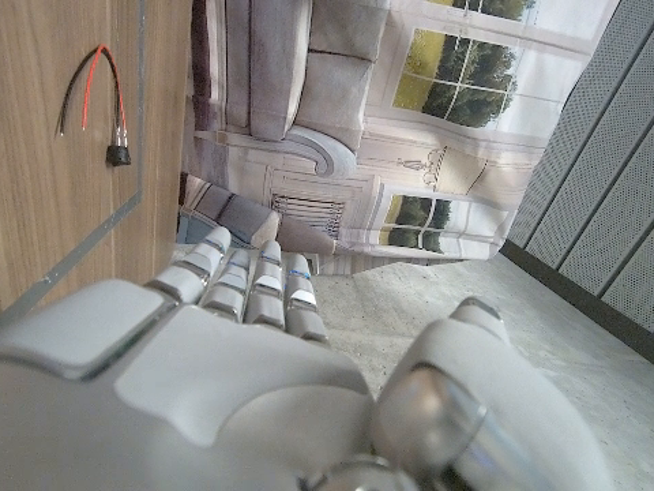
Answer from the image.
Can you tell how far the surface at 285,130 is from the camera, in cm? About 69.2 cm.
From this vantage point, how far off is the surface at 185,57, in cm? About 58.0 cm.
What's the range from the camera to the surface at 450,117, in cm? About 72.0 cm.
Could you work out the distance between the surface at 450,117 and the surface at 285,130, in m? About 0.384 m.
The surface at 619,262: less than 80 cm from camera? No.
